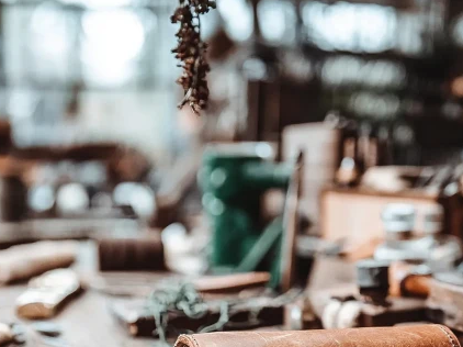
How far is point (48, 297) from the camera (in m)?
0.863
